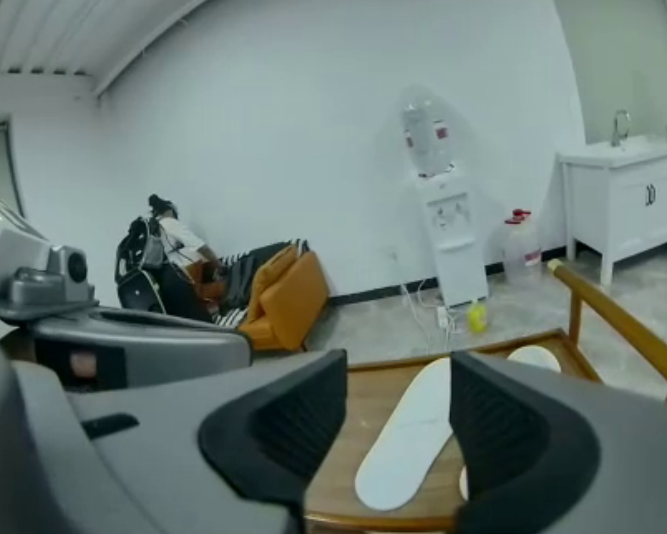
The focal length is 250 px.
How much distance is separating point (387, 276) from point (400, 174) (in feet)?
2.53

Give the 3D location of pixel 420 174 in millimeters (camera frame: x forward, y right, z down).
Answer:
(1338, 503, -544)

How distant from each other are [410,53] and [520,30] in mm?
758

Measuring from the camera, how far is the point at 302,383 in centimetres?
7.8

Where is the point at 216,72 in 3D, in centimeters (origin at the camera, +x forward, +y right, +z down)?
(156.5, -98.3, -143.6)

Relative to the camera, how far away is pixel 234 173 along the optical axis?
6.153 ft

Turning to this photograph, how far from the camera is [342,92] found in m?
1.39

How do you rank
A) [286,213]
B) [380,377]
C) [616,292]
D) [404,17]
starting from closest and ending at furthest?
[380,377]
[616,292]
[404,17]
[286,213]

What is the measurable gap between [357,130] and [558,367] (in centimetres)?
160.1

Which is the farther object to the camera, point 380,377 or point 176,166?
point 176,166

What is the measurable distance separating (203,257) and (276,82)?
1.61 meters

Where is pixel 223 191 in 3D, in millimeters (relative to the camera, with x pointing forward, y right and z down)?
(1978, -921, -590)

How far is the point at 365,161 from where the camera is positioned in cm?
154.5

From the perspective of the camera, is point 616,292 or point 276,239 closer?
point 616,292

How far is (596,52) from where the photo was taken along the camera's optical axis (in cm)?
71.1

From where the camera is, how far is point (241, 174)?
186.4cm

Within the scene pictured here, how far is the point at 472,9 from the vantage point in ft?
2.91

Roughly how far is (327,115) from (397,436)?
170.5cm

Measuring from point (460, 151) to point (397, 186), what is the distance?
0.48m

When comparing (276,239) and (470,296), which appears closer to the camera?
(470,296)

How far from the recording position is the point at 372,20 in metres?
1.12

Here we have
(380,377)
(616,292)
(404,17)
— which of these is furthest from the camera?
(404,17)

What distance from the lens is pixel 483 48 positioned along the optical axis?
0.99 metres
